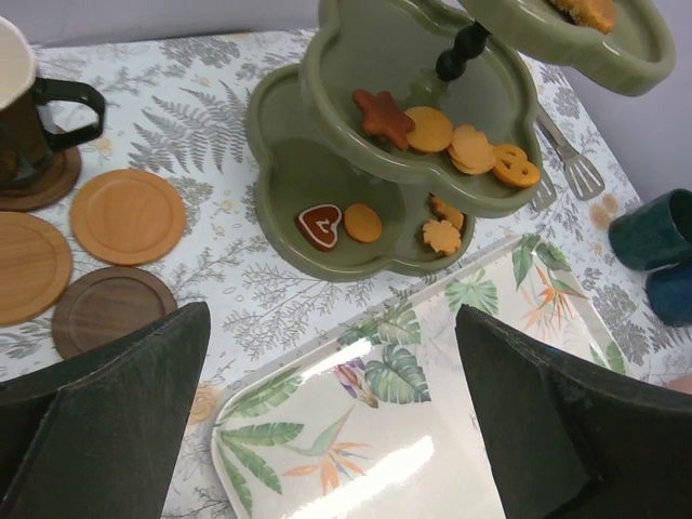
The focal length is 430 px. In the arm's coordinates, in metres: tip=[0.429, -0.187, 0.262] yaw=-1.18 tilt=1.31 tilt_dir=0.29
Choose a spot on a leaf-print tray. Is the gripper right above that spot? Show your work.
Leaf-print tray: pixel (361, 429)
Spot straight below the gripper: (237, 390)
Offset right in the image ≈ 0.111 m
Offset up in the image ≈ -0.028 m
Image right, in the arm's axes = (cos(yaw), sin(yaw)) = (cos(-1.18), sin(-1.18)) = (0.381, -0.925)
Image up, in the arm's axes = (-sin(yaw), cos(yaw)) = (0.925, 0.381)
Move = offset right * image right + offset up * image up = 0.111 * (0.381, -0.925) + (-0.028) * (0.925, 0.381) = (0.016, -0.113) m
Target = tip + move = (0.429, -0.187) + (0.016, -0.113) = (0.445, -0.300) m
Length of the move = sqrt(0.016^2 + (-0.113)^2) = 0.114 m
Lined up (within 0.02 m)? 0.114 >= 0.02, so no
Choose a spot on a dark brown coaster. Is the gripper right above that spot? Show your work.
Dark brown coaster: pixel (109, 303)
Spot straight below the gripper: (237, 390)
Offset right in the image ≈ -0.106 m
Offset up in the image ≈ 0.060 m
Image right, in the arm's axes = (cos(yaw), sin(yaw)) = (cos(-1.18), sin(-1.18)) = (0.381, -0.925)
Image up, in the arm's axes = (-sin(yaw), cos(yaw)) = (0.925, 0.381)
Move = offset right * image right + offset up * image up = -0.106 * (0.381, -0.925) + 0.060 * (0.925, 0.381) = (0.015, 0.121) m
Target = tip + move = (0.429, -0.187) + (0.015, 0.121) = (0.444, -0.066) m
Length of the move = sqrt(0.015^2 + 0.121^2) = 0.122 m
Lined up (within 0.02 m)? 0.122 >= 0.02, so no
